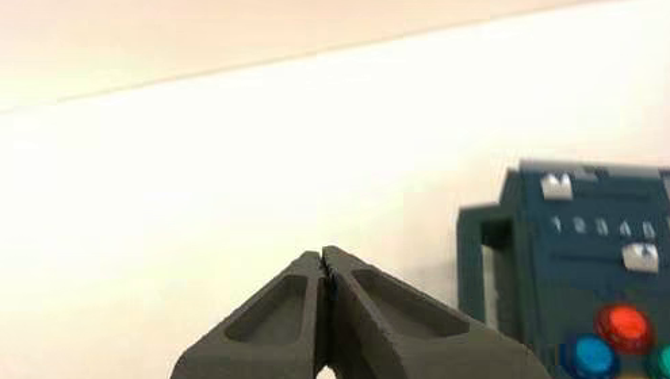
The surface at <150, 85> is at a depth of 66.8 centimetres.
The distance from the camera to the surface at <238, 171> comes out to 58.3 centimetres.
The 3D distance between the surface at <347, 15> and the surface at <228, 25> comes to 13.5 centimetres.
